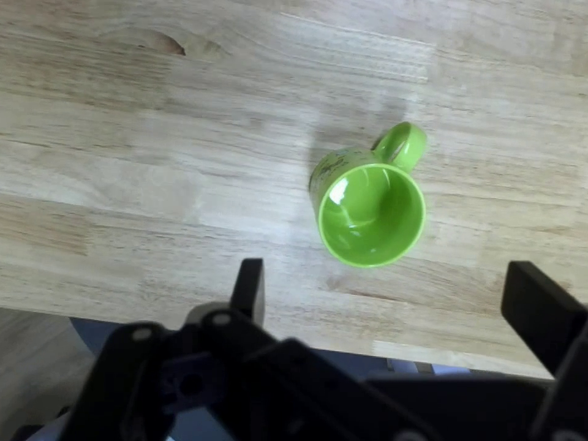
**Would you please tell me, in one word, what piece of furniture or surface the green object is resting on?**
Table

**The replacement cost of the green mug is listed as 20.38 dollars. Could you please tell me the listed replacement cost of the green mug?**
20.38 dollars

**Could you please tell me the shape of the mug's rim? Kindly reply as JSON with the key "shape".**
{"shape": "round"}

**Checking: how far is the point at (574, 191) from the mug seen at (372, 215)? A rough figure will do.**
About 21 centimeters, straight-line.

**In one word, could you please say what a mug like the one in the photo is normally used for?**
Drinking

